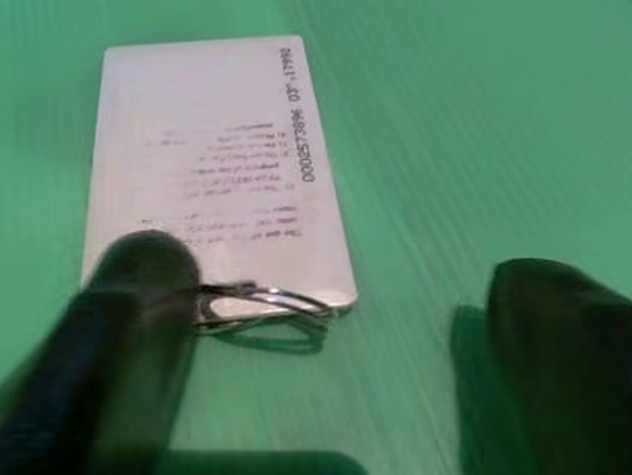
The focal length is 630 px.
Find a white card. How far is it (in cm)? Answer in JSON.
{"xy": [212, 167], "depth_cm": 12.9}
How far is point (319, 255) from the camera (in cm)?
11.8
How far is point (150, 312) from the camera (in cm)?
8.5
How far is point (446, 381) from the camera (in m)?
0.108
